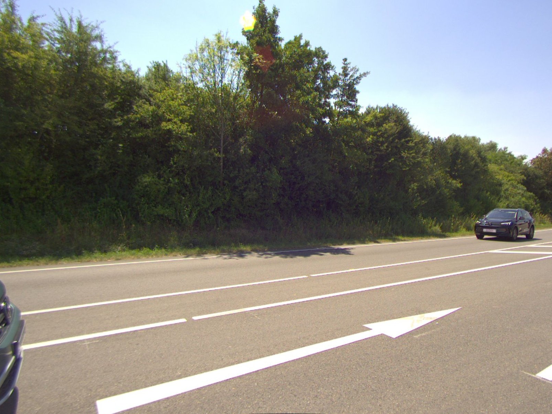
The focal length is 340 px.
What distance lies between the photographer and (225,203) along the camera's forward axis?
15.4 metres

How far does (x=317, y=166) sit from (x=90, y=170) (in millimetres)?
10443

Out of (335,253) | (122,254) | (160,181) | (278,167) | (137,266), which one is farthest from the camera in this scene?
(278,167)

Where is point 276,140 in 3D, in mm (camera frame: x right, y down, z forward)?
(22, -2845, 15233)

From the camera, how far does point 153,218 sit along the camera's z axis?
13.3 meters

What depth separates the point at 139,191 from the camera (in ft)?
44.2

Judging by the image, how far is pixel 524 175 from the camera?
147 ft

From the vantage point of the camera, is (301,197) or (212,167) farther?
(301,197)

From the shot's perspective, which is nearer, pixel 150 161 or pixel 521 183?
pixel 150 161

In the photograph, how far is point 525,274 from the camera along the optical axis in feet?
25.0

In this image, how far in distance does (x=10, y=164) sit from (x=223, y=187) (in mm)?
7174

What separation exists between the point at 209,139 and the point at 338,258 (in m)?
8.07

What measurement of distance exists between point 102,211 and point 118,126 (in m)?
3.32

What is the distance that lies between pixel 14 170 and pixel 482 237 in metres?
20.4

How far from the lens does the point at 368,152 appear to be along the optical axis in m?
21.5

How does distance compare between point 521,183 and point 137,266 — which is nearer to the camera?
point 137,266

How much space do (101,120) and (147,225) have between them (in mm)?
4087

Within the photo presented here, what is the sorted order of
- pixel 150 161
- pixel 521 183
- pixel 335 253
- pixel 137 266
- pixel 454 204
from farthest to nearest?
pixel 521 183 > pixel 454 204 > pixel 150 161 > pixel 335 253 > pixel 137 266

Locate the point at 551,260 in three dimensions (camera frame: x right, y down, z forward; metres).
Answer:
(8.10, 1.51, 9.69)

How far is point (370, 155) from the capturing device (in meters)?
21.0

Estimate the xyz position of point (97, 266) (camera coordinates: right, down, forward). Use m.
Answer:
(-3.97, 1.28, 7.73)

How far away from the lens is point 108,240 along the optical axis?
11515 millimetres

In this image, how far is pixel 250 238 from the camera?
46.4 ft
